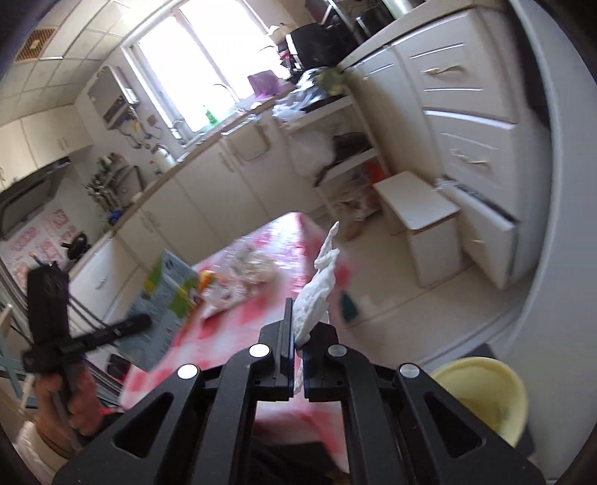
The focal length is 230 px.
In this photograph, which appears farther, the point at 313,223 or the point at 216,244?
the point at 216,244

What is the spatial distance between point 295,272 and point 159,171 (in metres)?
1.825

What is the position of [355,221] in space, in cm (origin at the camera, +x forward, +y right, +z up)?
(111.6, 28.6, 14.2)

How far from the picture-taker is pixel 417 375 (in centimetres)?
6.0

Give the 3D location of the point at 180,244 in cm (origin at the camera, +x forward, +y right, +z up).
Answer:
(146.0, -82.5, 4.1)

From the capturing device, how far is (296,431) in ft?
0.718

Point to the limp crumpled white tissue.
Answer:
[317, 287]

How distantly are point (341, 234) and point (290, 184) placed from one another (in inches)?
16.51

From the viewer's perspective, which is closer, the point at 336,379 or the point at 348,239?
the point at 336,379

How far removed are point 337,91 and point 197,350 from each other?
1016 millimetres

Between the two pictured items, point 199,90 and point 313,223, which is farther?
point 199,90

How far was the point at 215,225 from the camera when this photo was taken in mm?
1410

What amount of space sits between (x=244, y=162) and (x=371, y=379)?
1.295 metres

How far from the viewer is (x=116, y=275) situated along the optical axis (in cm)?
126.4

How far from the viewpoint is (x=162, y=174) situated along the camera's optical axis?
118.6cm

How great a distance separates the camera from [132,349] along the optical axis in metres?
0.170

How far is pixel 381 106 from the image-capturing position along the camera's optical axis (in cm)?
75.3

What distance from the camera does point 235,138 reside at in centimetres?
100.9
